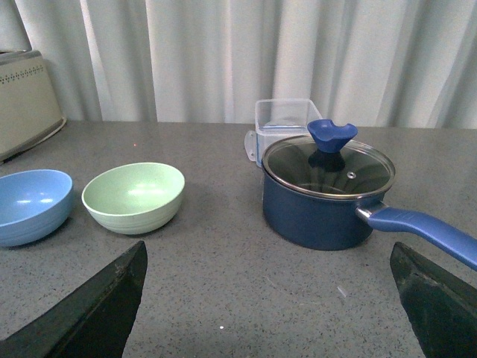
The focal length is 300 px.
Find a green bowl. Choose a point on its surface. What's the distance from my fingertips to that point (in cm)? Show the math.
Where the fingertips would meet: at (262, 249), depth ≈ 10.0 cm
Green bowl: at (135, 198), depth ≈ 45.0 cm
Forward = object depth − fingertip depth = 45.0 − 10.0 = 35.0 cm
Right of the fingertips ≈ -16.6 cm
Down from the fingertips ≈ 0.1 cm
Total distance = √(forward² + right² + down²) = √(35.0² + (-16.6)² + 0.1²) = 38.7 cm
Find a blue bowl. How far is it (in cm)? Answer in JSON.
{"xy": [35, 197], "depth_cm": 43.6}
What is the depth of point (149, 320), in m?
0.289
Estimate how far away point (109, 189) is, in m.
0.427
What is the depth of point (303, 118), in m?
0.728
